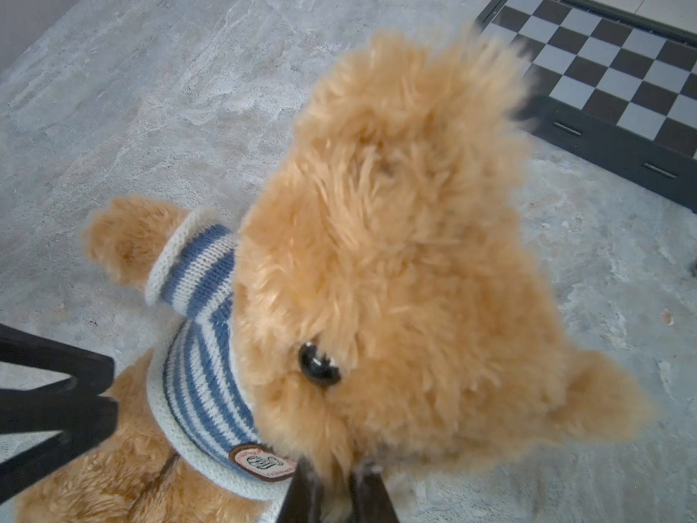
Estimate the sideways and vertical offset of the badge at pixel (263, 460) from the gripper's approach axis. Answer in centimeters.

Left by 2.7 centimetres, then down by 3.6 centimetres

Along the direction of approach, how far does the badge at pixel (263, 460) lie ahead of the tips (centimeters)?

2.1 centimetres

